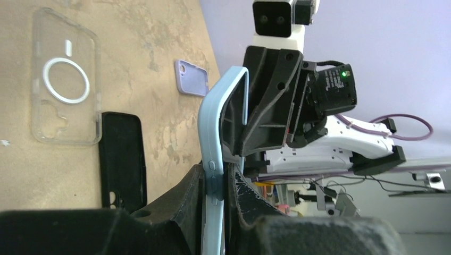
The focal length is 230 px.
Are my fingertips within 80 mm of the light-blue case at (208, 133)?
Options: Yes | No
Yes

